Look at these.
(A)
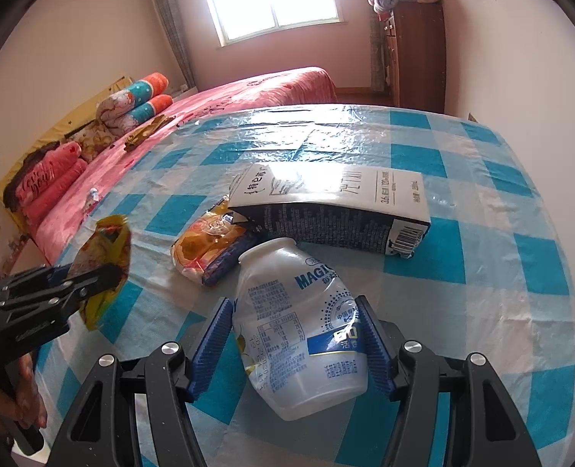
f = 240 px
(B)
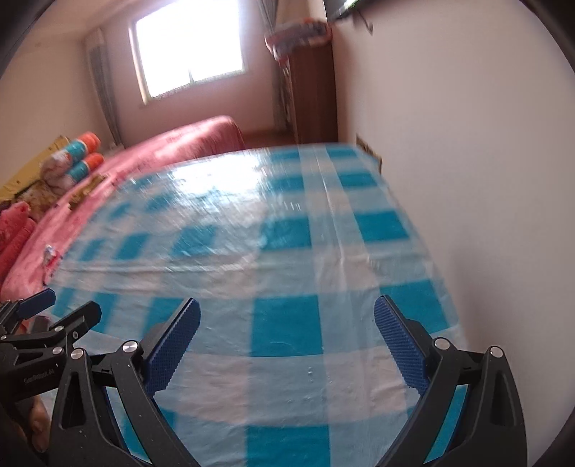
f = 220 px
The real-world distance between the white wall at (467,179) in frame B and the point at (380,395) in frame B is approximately 469 mm.
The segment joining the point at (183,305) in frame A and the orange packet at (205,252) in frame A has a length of 41 mm.
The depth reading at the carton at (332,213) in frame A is 136 mm.
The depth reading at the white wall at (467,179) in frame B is 356 mm.
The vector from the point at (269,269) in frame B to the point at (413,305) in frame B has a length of 141 mm.
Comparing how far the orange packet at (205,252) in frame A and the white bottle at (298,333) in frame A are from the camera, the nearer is the white bottle.
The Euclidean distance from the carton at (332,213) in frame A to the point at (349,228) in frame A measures 15 mm.
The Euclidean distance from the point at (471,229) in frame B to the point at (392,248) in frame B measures 328 mm.
